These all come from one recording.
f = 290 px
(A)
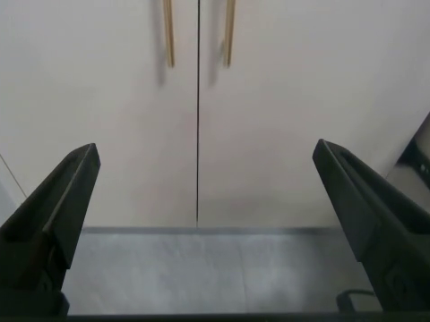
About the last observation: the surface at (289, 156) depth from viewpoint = 56.3 cm.
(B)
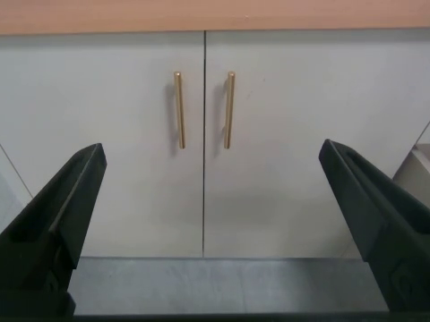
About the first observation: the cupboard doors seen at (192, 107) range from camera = 47.1 cm.
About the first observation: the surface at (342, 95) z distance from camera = 47.7 cm.
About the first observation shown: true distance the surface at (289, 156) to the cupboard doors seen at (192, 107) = 21.4 cm.
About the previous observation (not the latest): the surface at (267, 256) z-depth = 78.1 cm.
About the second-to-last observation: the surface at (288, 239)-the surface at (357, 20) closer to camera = The surface at (357, 20).
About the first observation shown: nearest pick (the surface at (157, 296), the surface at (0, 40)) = The surface at (0, 40).
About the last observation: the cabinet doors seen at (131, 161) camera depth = 54.2 cm.
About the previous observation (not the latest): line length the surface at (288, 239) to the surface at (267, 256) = 8.2 cm.
